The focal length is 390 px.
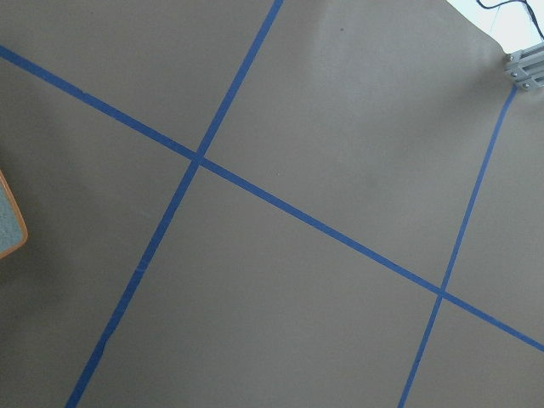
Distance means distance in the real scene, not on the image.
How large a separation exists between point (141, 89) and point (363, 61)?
29.5 centimetres

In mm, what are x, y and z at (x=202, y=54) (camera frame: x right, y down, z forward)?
(-80, -173, 453)

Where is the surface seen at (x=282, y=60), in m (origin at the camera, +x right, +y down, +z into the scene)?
(0.013, -0.180, 0.491)

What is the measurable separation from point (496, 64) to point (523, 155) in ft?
0.51

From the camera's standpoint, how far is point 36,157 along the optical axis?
0.39 metres

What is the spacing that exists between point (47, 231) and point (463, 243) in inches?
21.78

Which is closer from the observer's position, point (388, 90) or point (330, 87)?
point (330, 87)

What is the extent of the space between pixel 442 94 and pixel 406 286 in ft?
0.94

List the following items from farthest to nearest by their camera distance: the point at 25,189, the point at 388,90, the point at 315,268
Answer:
1. the point at 388,90
2. the point at 315,268
3. the point at 25,189

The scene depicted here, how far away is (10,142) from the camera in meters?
0.38

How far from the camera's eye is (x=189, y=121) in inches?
17.54

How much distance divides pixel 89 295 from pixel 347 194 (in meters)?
0.33

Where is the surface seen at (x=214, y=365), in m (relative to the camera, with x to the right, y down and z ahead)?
(-0.066, 0.182, 0.451)

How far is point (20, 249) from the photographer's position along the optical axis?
381mm

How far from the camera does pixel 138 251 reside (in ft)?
1.39

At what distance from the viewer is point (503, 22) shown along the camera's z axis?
0.79 m

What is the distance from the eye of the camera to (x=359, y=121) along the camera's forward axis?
1.745 ft

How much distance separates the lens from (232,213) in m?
0.46

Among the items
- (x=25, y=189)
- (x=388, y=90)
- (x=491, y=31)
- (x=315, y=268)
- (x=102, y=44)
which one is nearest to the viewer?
(x=25, y=189)

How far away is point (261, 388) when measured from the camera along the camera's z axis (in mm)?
472

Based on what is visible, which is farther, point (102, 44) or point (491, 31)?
point (491, 31)

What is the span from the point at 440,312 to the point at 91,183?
0.50 meters

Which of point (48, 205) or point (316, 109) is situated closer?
point (48, 205)
